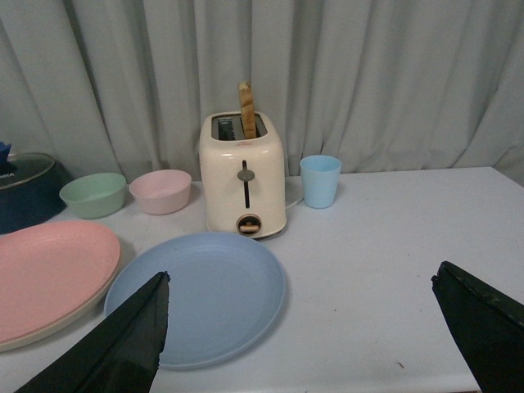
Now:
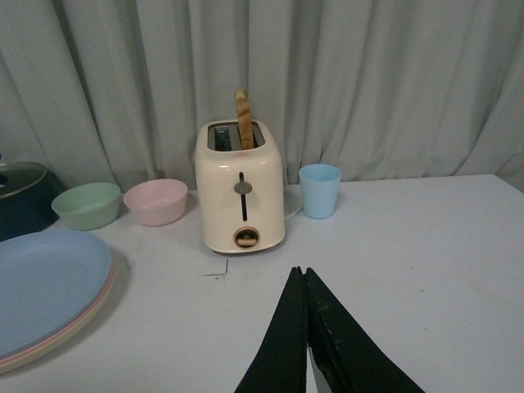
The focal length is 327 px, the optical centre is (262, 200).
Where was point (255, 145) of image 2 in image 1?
[258, 135]
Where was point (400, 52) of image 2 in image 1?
[400, 46]
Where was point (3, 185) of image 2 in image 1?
[13, 174]
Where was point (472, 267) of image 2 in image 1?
[467, 254]
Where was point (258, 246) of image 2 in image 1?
[260, 233]
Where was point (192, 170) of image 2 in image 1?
[196, 160]
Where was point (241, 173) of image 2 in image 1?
[244, 161]
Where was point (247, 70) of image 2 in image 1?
[250, 62]
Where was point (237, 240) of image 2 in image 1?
[240, 226]
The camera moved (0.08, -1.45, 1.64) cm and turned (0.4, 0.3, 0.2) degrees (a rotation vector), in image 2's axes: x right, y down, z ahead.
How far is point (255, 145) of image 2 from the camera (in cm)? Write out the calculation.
Match in image 1: (258, 135)
Lens distortion: small
Without the rotation = (258, 135) rotated by (-0.4, -0.3, -0.2) degrees = (256, 137)
Disparity in y = 137 - 145 = -8 px, too small to triangulate
Estimated depth ≈ 52.6 cm
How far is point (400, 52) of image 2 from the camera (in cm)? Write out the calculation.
Match in image 1: (400, 46)
Lens distortion: small
Without the rotation = (400, 46) rotated by (-0.4, -0.3, -0.2) degrees = (397, 49)
Disparity in x = 397 - 400 = -3 px, too small to triangulate
Estimated depth ≈ 58.5 cm
